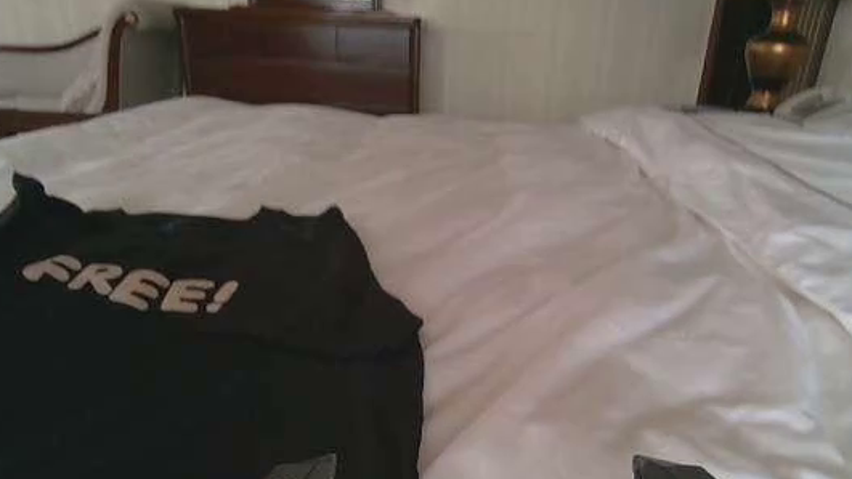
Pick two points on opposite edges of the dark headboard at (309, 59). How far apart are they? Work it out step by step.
Actual size: about 112.7 cm
Edge pixels: (184, 52), (418, 66)
Size in the image = sqrt((418 - 184)^2 + (66 - 52)^2) = 234 px
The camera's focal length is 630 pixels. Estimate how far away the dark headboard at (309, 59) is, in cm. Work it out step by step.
Distance from the camera = focal length * actual size / size in the image = 630 * 112.7 / 234 = 303.4 cm
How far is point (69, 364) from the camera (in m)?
0.441
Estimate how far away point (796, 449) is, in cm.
39.6
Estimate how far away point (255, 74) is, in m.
3.051
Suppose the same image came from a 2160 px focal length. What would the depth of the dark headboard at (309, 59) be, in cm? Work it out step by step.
Distance from the camera = focal length * actual size / size in the image = 2160 * 112.7 / 234 = 1040.3 cm
